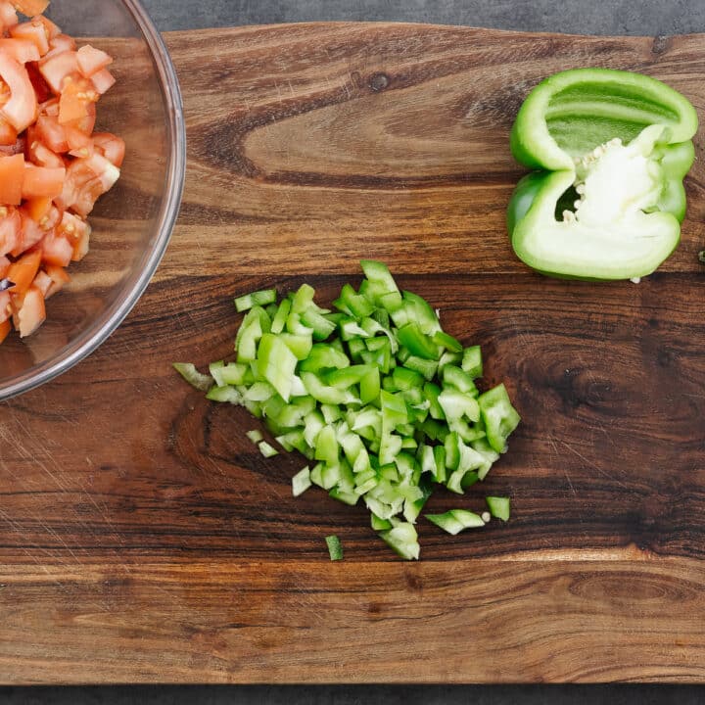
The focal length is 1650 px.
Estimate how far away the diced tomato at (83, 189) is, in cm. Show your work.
Edge pixels: (106, 158), (63, 209)
Physical size ≈ 2.6 cm
Size in the image = √((106 − 63)² + (209 − 158)²) = 67 px
Distance = focal length × physical size / size in the image = 1650 × 2.6 / 67 = 64.0 cm
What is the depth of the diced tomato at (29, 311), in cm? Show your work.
Edge pixels: (43, 294), (15, 329)
Physical size ≈ 1.8 cm
Size in the image = √((43 − 15)² + (329 − 294)²) = 45 px
Distance = focal length × physical size / size in the image = 1650 × 1.8 / 45 = 66.0 cm
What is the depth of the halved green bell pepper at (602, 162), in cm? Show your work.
Edge pixels: (602, 68), (602, 280)
Physical size ≈ 8.8 cm
Size in the image = 280 − 68 = 212 px
Distance = focal length × physical size / size in the image = 1650 × 8.8 / 212 = 68.5 cm
